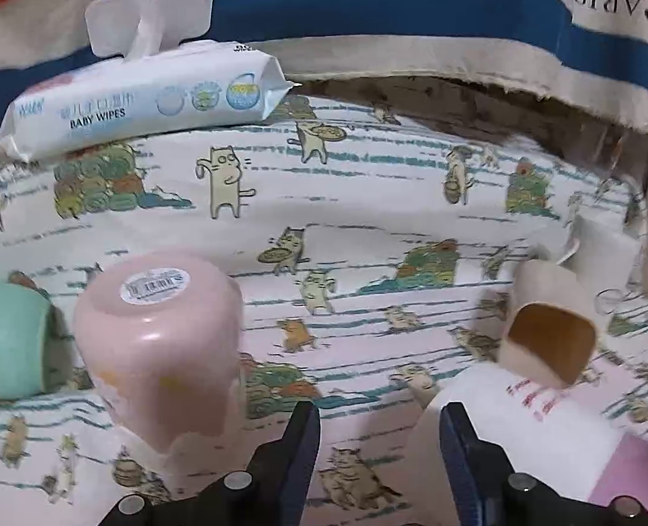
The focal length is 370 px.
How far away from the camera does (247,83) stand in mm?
229

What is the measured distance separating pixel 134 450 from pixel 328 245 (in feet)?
0.697

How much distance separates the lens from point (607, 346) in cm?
28.2

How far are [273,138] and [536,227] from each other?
301mm

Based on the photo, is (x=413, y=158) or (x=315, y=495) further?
(x=413, y=158)

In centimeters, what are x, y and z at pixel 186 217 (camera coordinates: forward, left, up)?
(24.9, 9.9, 3.5)

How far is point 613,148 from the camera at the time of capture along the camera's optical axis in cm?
35.1

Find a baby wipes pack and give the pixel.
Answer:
[140,104]

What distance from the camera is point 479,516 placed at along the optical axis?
0.060 metres

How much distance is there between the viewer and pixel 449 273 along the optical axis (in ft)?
1.235

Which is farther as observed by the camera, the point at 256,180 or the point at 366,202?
the point at 366,202

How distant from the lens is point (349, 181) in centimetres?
27.8

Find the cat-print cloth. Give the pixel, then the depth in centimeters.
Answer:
[355, 229], 29.9 centimeters

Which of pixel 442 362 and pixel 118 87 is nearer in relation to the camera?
pixel 118 87

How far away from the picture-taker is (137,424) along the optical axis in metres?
0.141

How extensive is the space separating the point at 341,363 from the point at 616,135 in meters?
0.441

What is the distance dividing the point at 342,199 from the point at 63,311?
0.248 metres

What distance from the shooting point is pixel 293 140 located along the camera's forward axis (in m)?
0.260

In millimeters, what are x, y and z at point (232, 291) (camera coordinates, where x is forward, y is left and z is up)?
(173, 44, -13)

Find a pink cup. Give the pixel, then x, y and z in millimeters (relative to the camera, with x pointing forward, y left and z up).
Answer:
[164,343], at (135, 65, -30)
